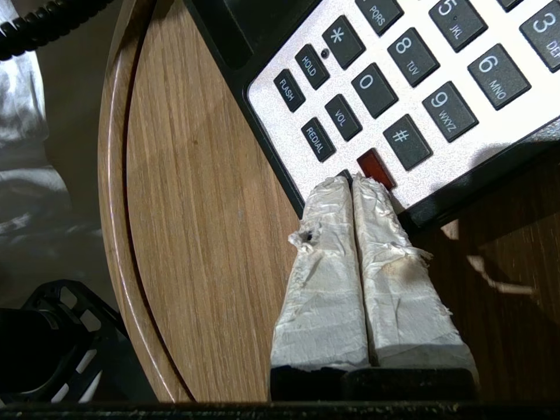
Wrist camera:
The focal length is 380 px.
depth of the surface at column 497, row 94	9.5 centimeters
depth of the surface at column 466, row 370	6.3 centimeters
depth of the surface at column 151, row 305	23.8 centimeters
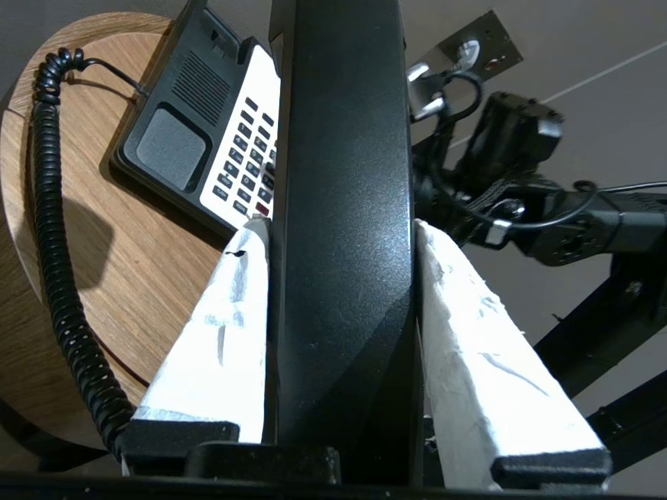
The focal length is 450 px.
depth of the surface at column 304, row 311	9.1 centimeters
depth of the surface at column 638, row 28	81.9 centimeters
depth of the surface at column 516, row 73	86.4 centimeters
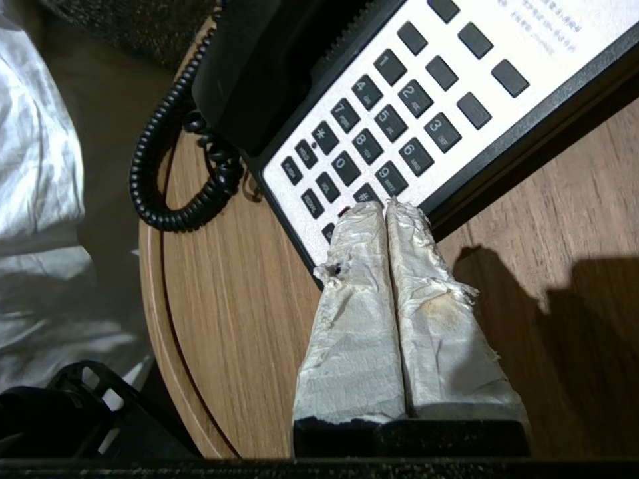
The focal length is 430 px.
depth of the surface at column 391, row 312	8.5 centimeters
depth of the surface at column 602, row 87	15.2 centimeters
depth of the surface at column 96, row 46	44.3 centimeters
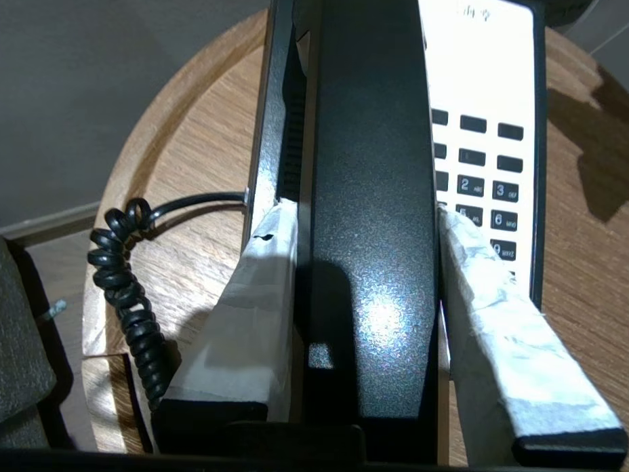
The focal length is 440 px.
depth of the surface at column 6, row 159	50.9 centimeters
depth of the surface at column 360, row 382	10.2 centimeters
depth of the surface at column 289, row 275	10.6 centimeters
